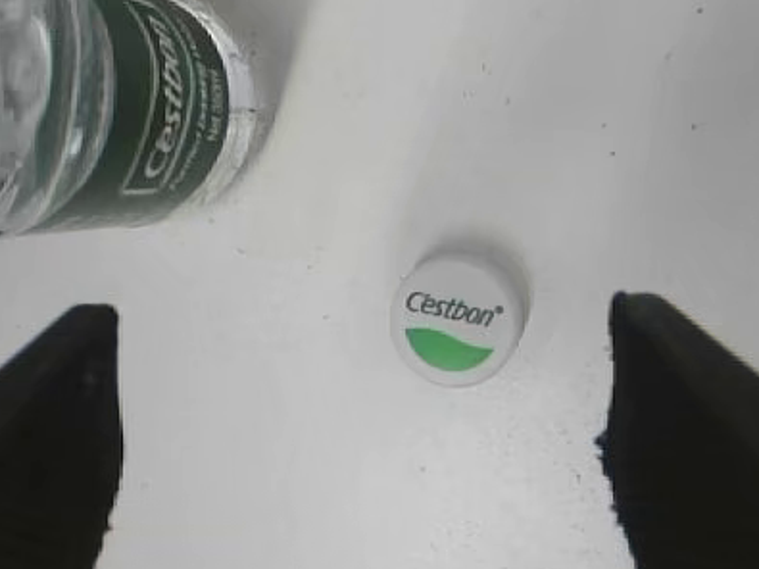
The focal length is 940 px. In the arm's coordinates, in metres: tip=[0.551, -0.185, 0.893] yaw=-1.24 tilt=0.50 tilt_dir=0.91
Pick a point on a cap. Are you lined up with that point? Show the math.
Cap: pixel (464, 314)
Spot straight below the gripper: (487, 275)
Error right in the image ≈ -0.005 m
Error up in the image ≈ -0.009 m
Image right, in the arm's axes = (cos(yaw), sin(yaw)) = (cos(-1.24), sin(-1.24)) = (0.325, -0.946)
Image up, in the arm's axes = (-sin(yaw), cos(yaw)) = (0.946, 0.325)
Move = error right · image right + error up · image up = -0.005 · (0.325, -0.946) + (-0.009) · (0.946, 0.325) = (-0.010, 0.002) m
New position = tip + move = (0.551, -0.185) + (-0.010, 0.002) = (0.541, -0.183) m
Distance to move = √((-0.010)² + 0.002²) = 0.010 m
Lined up (within 0.02 m)? 0.010 < 0.02, so yes
